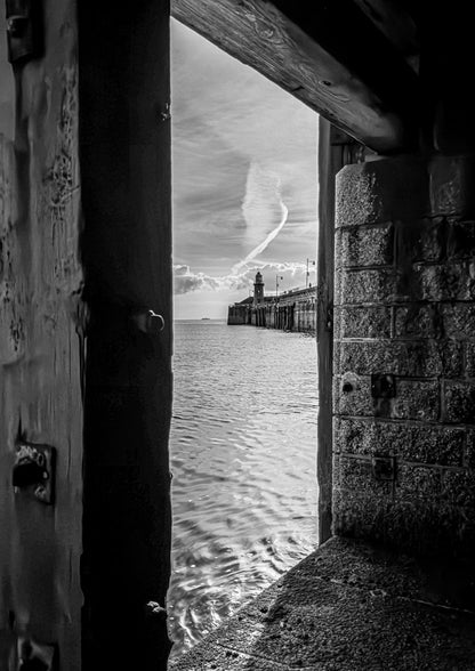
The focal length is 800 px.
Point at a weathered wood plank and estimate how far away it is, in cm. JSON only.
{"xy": [327, 313], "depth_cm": 394.7}
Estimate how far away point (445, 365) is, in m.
3.490
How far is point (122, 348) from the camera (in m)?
2.483
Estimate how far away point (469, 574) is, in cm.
338.0
